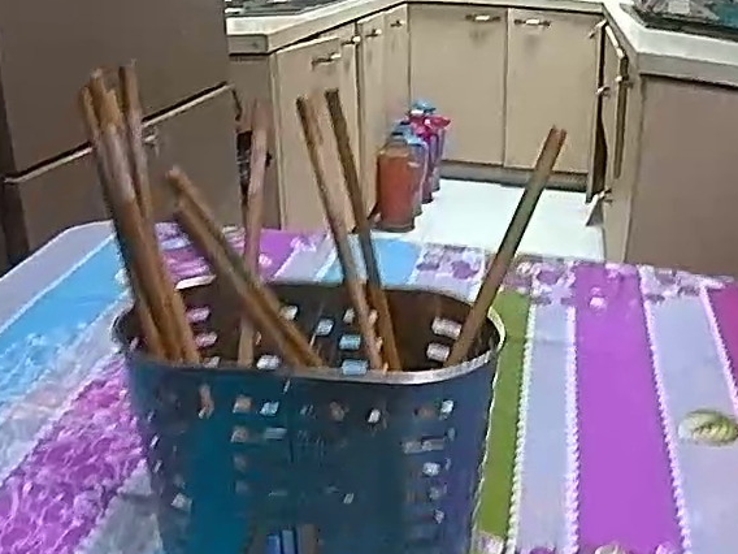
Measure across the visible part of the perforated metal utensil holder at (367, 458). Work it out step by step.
Physical span ≈ 14.1 cm
Edges: (141, 439), (483, 459)
Apparent span = √((483 - 141)² + (459 - 439)²) = 343 px
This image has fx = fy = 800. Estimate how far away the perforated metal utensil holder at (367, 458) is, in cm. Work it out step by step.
Depth = focal length · physical span / apparent span = 800 · 14.1 / 343 = 32.9 cm
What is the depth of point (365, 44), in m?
2.396
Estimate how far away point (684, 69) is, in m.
1.402
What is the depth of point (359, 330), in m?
0.355
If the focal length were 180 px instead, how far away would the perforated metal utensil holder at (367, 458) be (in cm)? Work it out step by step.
Depth = focal length · physical span / apparent span = 180 · 14.1 / 343 = 7.4 cm
